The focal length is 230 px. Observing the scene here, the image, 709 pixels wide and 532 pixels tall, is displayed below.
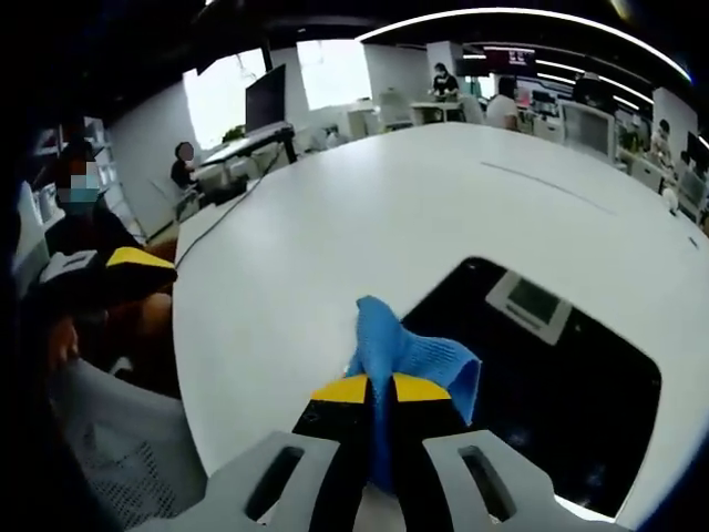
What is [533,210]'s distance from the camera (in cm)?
25.0

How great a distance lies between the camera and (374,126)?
363.2 centimetres

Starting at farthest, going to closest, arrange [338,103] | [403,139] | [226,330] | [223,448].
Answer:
1. [338,103]
2. [403,139]
3. [226,330]
4. [223,448]

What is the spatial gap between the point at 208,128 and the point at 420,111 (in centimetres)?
377.9

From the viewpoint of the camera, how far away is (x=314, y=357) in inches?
5.94

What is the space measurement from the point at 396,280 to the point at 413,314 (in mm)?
41

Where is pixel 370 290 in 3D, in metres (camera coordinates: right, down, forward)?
(0.002, 0.016, 0.190)

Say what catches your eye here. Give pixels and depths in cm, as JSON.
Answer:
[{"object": "cleaning cloth", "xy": [409, 356], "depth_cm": 11.7}, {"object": "smooth table", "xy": [331, 222], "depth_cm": 28.6}]

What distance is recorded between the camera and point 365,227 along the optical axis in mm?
264

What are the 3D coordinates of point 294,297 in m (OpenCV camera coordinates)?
(-0.064, 0.023, 0.197)

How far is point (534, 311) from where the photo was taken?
13.8 cm

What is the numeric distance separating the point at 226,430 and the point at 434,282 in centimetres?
19.6

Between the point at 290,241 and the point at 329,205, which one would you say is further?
the point at 329,205

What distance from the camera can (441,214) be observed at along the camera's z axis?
26.4 cm

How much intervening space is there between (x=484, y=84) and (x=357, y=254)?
4.648 meters

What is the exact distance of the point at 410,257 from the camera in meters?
0.213

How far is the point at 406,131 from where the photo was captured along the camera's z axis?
774mm

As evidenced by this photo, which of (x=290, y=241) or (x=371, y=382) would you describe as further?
(x=290, y=241)
